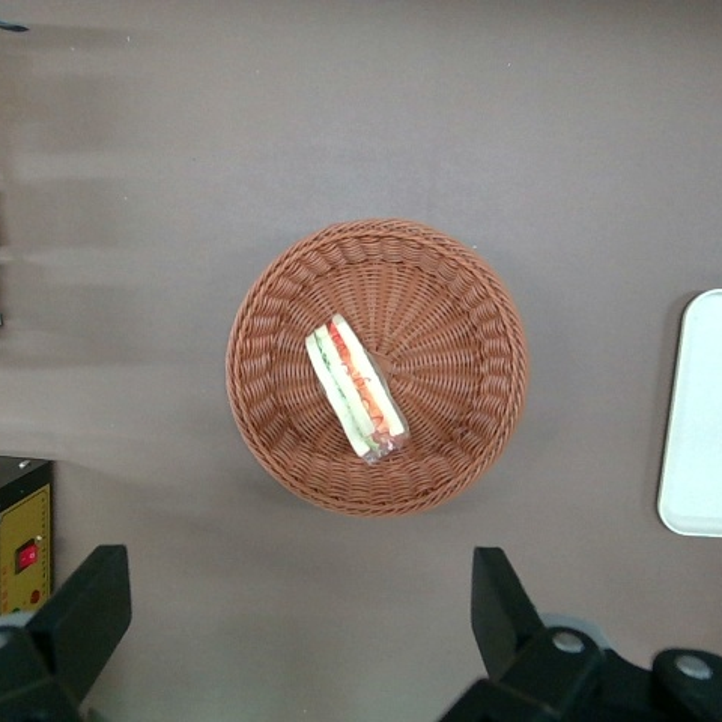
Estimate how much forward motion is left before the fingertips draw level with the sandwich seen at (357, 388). 14.4 inches.
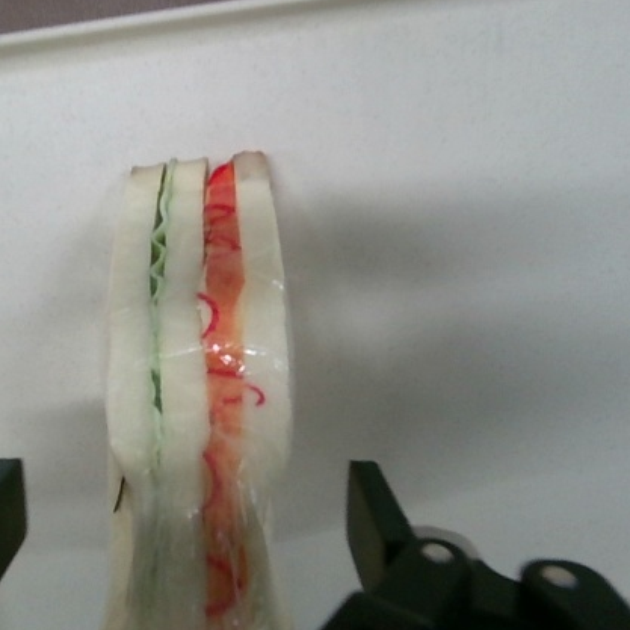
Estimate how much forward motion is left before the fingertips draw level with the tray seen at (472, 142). 2.2 inches.
